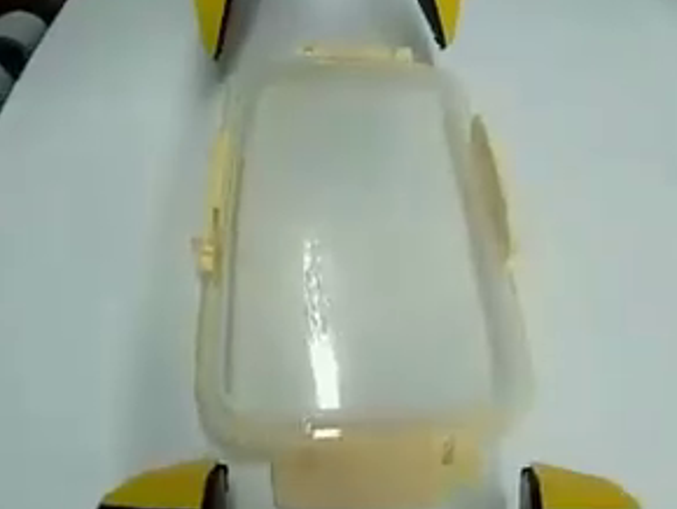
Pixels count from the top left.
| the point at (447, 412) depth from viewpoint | 157 millimeters |
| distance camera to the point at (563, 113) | 239 millimeters |
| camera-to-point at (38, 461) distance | 136 millimeters |
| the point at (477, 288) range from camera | 182 millimeters |
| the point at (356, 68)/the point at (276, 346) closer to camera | the point at (276, 346) |
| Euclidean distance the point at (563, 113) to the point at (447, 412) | 175 millimeters |
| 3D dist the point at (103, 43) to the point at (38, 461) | 222 millimeters |
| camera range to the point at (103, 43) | 243 millimeters |
